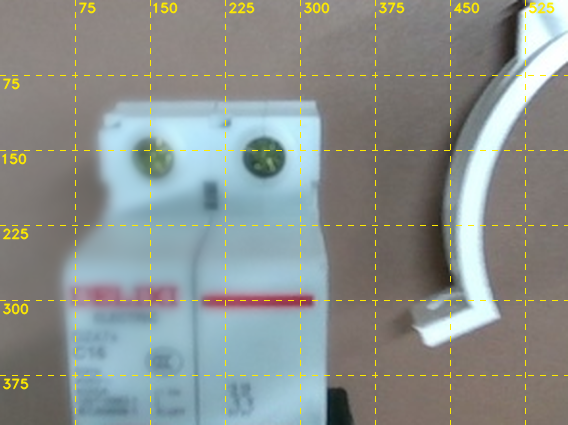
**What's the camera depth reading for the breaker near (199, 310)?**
104 mm

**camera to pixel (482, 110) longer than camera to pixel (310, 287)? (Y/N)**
Y

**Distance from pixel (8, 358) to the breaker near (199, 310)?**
149 mm

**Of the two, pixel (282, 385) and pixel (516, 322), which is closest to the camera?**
pixel (282, 385)

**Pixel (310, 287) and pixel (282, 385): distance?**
15 mm

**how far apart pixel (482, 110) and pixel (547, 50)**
23 mm

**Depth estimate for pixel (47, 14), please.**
205 mm

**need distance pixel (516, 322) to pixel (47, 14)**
163 mm

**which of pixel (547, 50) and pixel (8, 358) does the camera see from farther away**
pixel (8, 358)

